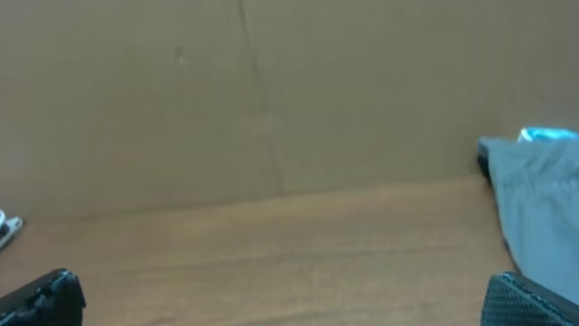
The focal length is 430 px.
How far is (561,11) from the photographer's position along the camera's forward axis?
527 millimetres

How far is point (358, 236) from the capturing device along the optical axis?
53.6 cm

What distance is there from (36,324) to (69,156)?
2.207ft

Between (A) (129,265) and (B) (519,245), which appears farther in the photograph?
(A) (129,265)

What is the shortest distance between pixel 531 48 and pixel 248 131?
0.394m

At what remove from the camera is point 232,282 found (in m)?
0.496

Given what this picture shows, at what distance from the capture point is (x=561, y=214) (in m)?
0.424

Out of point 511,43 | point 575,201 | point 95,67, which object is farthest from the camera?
point 95,67

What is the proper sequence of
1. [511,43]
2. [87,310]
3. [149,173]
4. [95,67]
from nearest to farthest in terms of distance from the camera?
1. [87,310]
2. [511,43]
3. [95,67]
4. [149,173]

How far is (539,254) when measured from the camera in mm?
405

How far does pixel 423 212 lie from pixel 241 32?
335 millimetres

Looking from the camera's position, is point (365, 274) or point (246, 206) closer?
point (365, 274)

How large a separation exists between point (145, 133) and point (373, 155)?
342mm

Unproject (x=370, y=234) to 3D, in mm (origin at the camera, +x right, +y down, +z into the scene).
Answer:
(99, 87, 535)

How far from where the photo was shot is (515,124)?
59.4 centimetres

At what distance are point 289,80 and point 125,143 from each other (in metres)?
0.274

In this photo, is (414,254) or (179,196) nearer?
(414,254)

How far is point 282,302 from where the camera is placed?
0.450 m

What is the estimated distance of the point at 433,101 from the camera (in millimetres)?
589

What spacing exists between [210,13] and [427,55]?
0.959ft

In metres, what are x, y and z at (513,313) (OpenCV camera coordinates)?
(0.044, 0.029, 0.087)

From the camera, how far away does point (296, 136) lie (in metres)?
0.629

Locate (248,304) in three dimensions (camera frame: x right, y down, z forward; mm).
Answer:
(-43, 146, 458)
